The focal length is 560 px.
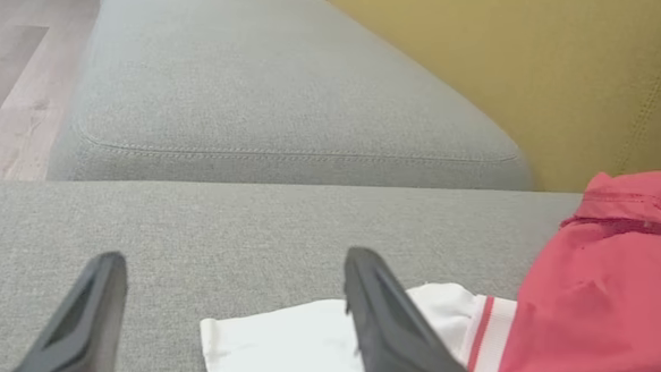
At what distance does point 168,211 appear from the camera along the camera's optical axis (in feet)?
1.192

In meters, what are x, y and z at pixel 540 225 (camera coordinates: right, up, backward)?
(0.151, -0.030, -0.436)

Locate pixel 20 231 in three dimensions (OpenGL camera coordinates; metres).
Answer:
(-0.187, -0.027, -0.310)

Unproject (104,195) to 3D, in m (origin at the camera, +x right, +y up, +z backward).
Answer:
(-0.159, -0.006, -0.373)

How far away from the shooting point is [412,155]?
0.639 meters

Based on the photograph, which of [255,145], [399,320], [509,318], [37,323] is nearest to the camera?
[399,320]

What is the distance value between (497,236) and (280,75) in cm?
38.8

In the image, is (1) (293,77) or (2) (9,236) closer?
(2) (9,236)

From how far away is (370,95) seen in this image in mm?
706

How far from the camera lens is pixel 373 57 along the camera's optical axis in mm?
872

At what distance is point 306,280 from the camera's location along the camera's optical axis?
1.023 ft

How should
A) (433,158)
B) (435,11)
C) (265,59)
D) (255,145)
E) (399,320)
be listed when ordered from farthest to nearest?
(435,11) > (265,59) > (433,158) > (255,145) > (399,320)

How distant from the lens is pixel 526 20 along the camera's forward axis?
80.4cm

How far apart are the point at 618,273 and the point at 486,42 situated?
0.625 meters

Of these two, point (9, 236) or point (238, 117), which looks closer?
point (9, 236)

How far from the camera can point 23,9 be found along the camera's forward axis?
232.8cm

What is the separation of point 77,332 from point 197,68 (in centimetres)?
64.5

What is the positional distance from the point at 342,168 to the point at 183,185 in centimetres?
23.2

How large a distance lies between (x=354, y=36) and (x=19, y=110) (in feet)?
3.050

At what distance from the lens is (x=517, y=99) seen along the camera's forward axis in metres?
0.811

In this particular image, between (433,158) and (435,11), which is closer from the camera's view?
(433,158)

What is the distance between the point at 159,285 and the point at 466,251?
199mm

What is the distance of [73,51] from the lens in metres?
1.910
